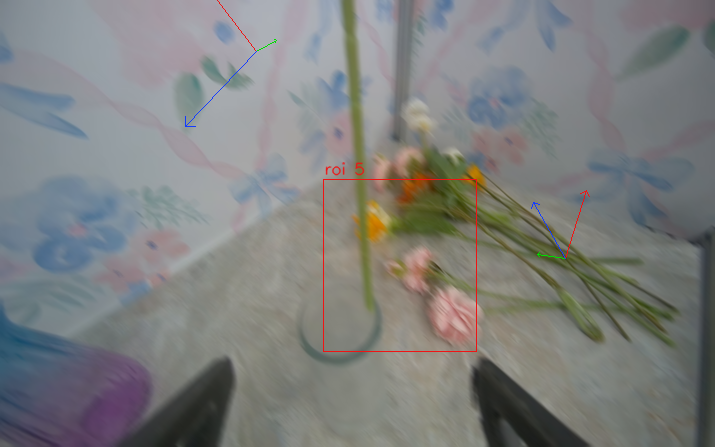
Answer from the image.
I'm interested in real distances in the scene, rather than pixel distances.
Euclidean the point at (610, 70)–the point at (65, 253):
989 millimetres
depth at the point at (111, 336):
413 millimetres
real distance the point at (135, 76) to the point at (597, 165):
882 millimetres
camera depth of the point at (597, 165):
551 millimetres
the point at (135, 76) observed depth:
371 millimetres
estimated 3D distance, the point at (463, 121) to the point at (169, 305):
810 millimetres
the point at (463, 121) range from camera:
715 millimetres
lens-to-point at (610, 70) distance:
471 millimetres
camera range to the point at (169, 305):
448 millimetres
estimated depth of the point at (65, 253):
393 millimetres
